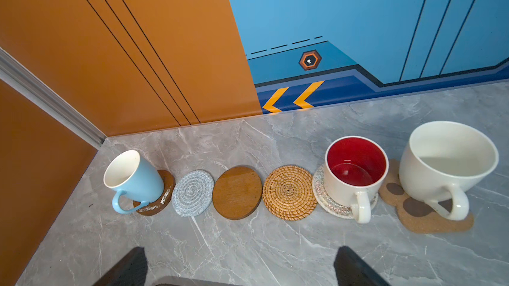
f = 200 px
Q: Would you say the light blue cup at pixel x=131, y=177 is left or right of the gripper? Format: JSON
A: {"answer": "left"}
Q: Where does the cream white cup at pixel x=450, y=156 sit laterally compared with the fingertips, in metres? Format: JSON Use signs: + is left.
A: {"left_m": -0.298}
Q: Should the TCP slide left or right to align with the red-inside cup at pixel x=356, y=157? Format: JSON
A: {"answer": "right"}
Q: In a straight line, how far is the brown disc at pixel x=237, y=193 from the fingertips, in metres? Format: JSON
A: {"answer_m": 0.326}
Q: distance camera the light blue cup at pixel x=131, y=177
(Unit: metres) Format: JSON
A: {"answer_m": 0.390}
